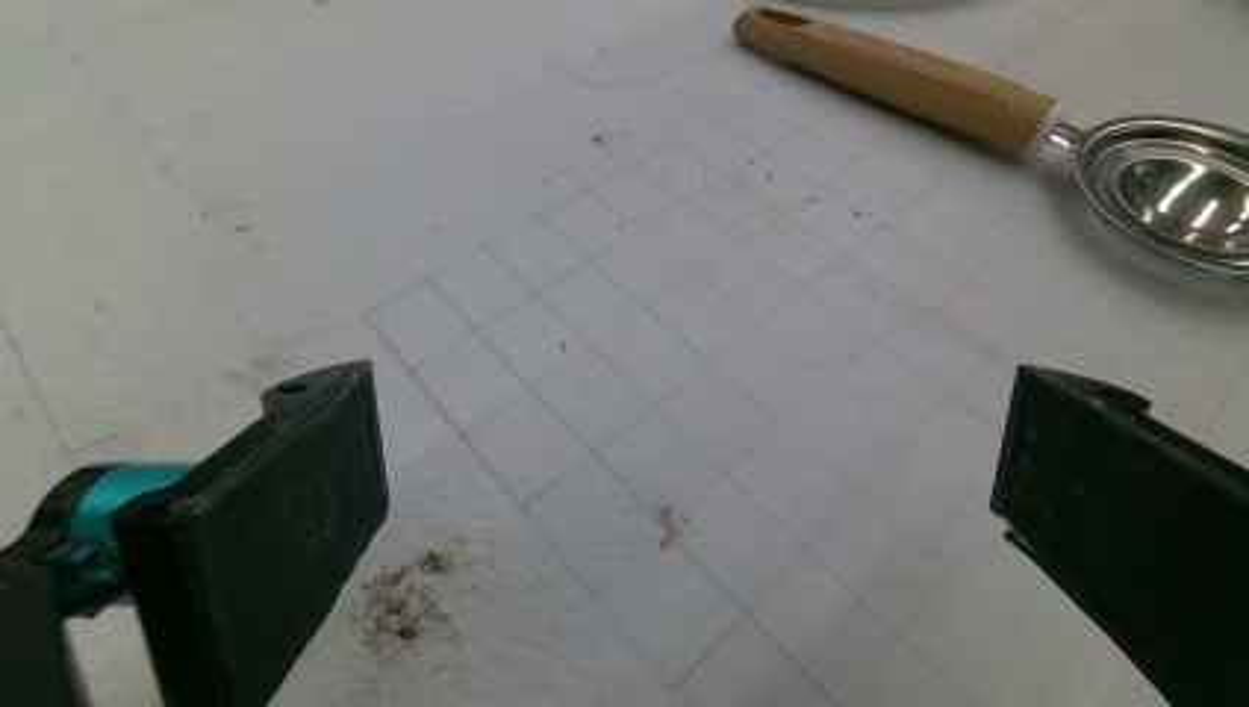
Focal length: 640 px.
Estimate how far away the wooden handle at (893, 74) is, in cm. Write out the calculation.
Physical size ≈ 1.9 cm
Edges: (883, 100), (904, 48)
Size in pixels = √((904 − 883)² + (100 − 48)²) = 56 px
Depth = focal length × physical size ÷ size in pixels = 640 × 1.9 ÷ 56 = 21.7 cm
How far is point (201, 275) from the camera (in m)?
0.177
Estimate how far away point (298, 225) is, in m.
0.190
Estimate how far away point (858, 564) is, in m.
0.135
